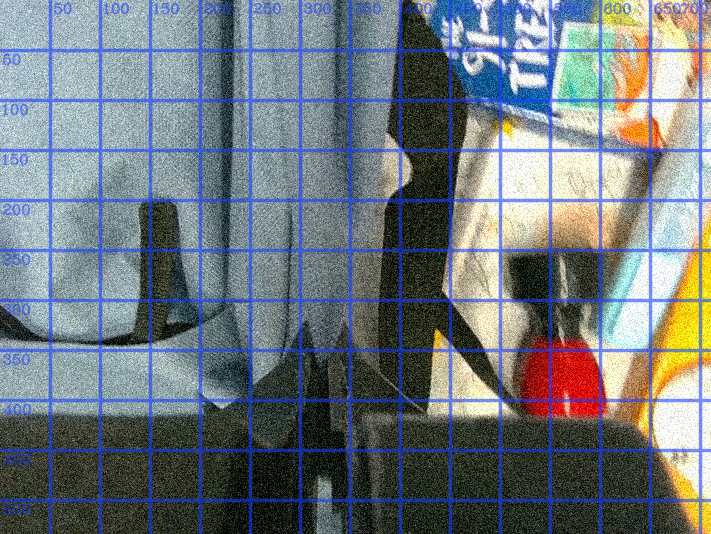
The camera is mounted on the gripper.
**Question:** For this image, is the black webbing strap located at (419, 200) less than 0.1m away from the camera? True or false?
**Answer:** false

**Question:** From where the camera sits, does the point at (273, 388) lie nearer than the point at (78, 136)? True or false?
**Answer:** true

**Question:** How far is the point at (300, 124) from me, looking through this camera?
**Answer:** Looks like 0.128m.

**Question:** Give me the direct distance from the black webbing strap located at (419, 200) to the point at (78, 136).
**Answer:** Around 0.136m.

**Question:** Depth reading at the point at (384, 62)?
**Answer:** It's about 0.125m away.

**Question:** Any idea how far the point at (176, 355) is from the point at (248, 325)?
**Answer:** Roughly 0.033m.

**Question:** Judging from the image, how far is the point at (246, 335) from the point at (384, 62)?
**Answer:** I get 0.127m.

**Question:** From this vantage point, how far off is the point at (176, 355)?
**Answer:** Close to 0.200m.

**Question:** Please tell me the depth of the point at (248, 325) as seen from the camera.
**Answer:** About 0.202m.

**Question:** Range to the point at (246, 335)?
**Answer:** 0.205m from the camera.

